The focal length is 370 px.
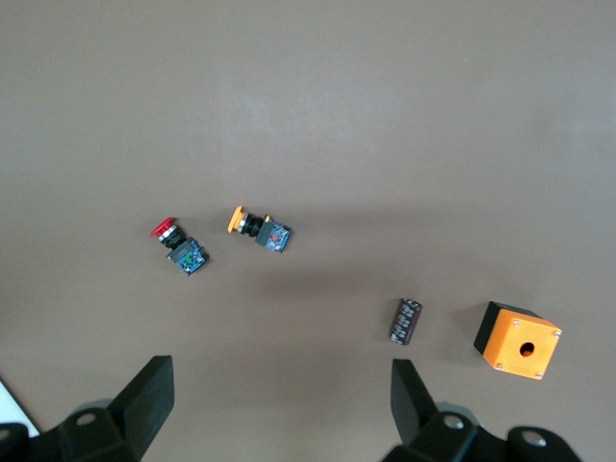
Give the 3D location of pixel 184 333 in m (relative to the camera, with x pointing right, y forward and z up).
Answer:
(-0.185, 0.545, -0.148)

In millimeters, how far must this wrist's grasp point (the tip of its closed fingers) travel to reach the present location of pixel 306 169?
371

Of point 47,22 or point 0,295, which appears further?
point 0,295

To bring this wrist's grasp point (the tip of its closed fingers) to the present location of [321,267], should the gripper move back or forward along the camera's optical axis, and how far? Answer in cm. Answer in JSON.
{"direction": "forward", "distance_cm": 36.8}

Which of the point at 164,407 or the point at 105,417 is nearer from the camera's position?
the point at 105,417

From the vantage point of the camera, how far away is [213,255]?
525mm

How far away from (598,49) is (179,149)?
56.8 cm

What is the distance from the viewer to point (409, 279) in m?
0.538

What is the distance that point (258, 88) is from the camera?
1.591 feet

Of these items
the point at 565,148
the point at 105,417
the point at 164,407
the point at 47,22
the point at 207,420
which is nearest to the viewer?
the point at 105,417

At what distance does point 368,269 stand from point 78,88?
0.457 m

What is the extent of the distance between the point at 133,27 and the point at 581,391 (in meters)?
0.834

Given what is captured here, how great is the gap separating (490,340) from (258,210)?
1.223 ft

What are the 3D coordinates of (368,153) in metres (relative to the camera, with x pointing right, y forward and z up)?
(0.078, 0.504, 0.107)

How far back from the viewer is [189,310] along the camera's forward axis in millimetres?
539

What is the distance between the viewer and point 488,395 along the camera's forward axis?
57.6 centimetres

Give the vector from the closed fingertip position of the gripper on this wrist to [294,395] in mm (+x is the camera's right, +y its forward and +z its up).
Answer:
(-14, 405, -189)

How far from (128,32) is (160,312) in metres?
0.377

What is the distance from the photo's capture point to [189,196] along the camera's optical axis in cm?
50.9

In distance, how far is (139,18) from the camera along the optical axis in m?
0.466

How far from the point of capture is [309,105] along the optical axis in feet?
1.609

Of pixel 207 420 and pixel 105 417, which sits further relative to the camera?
pixel 207 420

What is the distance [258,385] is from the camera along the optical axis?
56.4 cm

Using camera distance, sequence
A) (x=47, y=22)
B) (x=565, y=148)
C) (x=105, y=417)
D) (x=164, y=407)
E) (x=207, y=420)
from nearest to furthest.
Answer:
1. (x=105, y=417)
2. (x=164, y=407)
3. (x=47, y=22)
4. (x=565, y=148)
5. (x=207, y=420)

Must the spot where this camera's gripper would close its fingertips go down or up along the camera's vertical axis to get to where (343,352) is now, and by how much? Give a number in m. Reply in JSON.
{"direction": "down", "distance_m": 0.120}

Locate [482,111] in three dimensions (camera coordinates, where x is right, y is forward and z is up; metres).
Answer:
(0.231, 0.497, 0.163)

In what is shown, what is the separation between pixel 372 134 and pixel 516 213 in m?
0.235
